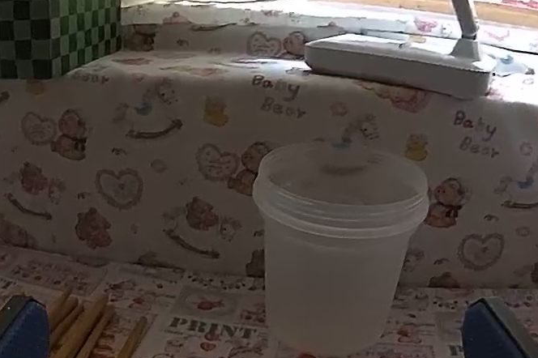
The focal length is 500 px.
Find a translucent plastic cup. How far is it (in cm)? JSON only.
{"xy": [333, 249], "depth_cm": 24.0}
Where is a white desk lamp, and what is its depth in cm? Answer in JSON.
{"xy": [400, 63], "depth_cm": 30.7}
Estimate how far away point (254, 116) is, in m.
0.318
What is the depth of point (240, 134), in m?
0.322
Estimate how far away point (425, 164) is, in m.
0.317
